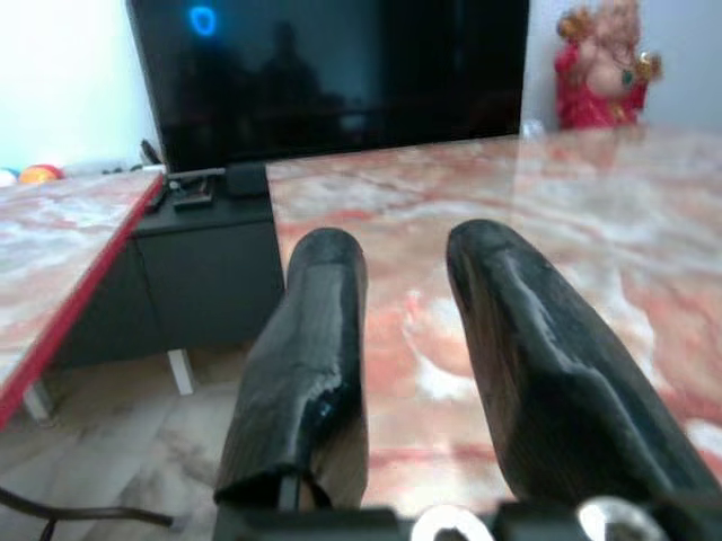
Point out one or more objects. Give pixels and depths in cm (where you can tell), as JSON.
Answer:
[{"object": "red figurine", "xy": [604, 62], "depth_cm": 132.9}, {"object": "dark television screen", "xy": [340, 68]}]

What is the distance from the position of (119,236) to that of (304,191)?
0.243 metres

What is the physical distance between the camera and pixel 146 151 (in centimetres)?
130.2

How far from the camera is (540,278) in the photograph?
0.072 metres

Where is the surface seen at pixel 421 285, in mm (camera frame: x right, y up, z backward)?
(46, -15, -354)

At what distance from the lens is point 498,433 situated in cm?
8.0

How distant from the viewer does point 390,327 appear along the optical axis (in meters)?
0.304

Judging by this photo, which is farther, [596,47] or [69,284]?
[596,47]

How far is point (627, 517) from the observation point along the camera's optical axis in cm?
6.7

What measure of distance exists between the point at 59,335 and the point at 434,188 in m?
0.447

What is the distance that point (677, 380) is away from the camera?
0.815 ft

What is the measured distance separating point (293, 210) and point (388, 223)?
13.7 centimetres

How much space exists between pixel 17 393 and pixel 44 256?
0.204 metres

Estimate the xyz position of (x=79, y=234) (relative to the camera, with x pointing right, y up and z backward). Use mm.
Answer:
(-320, 35, -513)

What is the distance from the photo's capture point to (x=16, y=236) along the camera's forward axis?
518mm

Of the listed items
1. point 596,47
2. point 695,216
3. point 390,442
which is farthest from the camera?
point 596,47

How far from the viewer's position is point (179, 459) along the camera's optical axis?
1131mm

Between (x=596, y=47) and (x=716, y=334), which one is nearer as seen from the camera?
(x=716, y=334)
